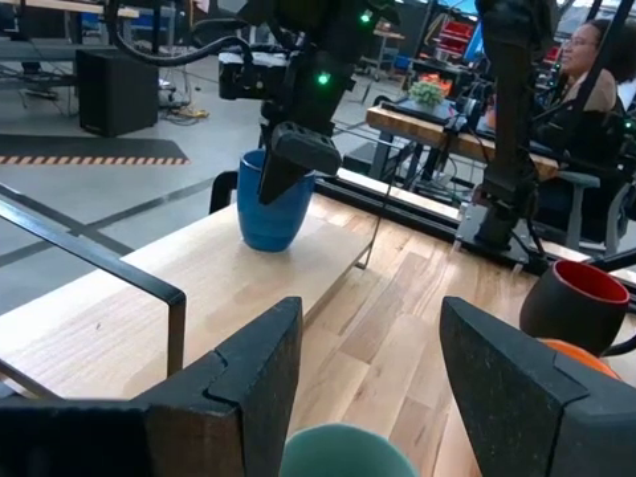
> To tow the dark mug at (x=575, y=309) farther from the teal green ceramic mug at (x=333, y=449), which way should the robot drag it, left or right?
right
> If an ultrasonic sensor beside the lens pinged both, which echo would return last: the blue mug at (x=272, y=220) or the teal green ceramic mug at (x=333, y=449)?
the blue mug
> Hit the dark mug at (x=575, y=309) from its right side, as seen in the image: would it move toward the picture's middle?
yes
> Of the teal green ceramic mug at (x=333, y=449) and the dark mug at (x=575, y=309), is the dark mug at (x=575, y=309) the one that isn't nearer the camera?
yes
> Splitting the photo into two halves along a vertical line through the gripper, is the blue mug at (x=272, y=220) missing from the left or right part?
right
